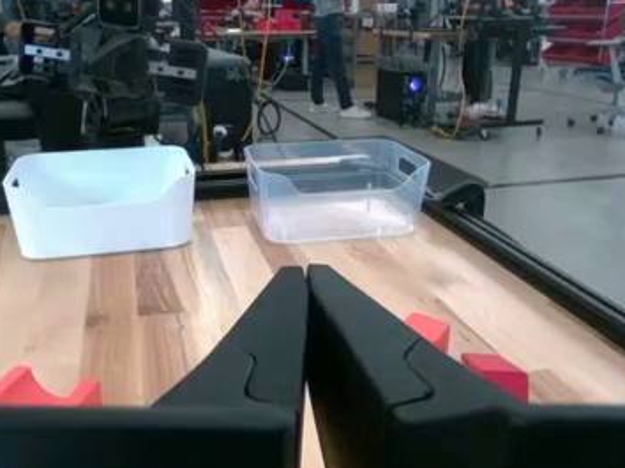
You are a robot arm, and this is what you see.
gripper lateral delta to the red block at (x=18, y=391) (mm): left 152
vertical error from the gripper's centerline to the red block at (x=18, y=391), wrist view (mm): down 177
